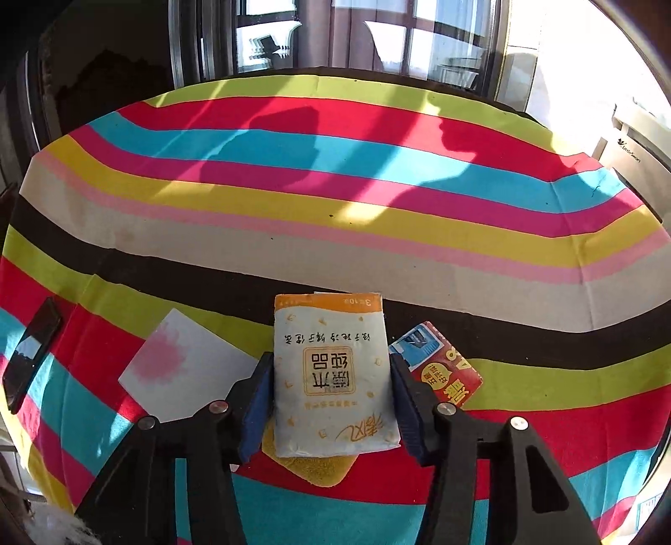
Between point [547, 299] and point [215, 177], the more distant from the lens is point [215, 177].
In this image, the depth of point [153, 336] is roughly 13.3 centimetres.
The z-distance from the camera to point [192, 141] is 30.6 centimetres.
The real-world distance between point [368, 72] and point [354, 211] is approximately 23.5 centimetres.
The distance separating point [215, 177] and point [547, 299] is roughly 42.5 centimetres.
